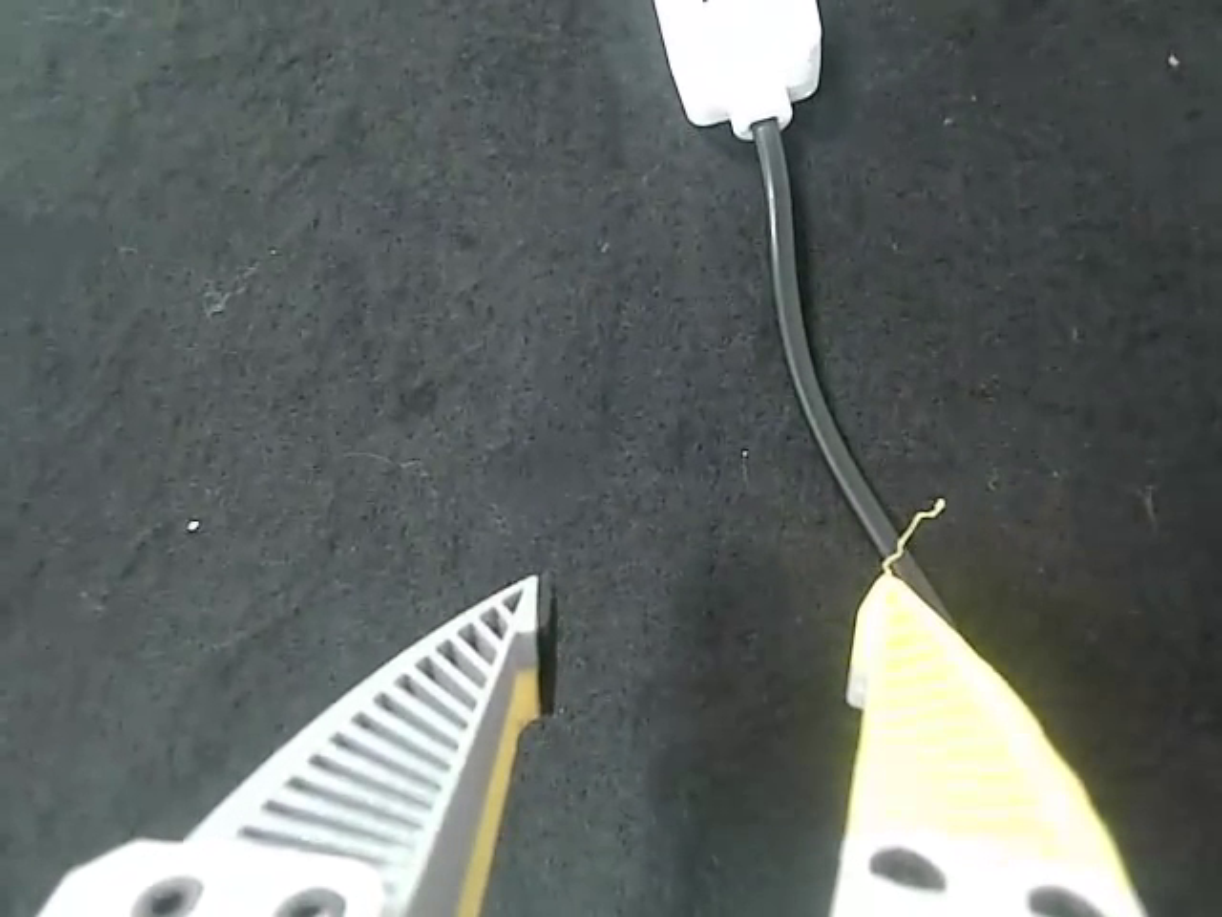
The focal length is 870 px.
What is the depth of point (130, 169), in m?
0.221
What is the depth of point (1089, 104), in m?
0.172
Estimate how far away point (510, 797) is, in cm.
16.0
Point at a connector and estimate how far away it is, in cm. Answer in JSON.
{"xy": [745, 58], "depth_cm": 17.4}
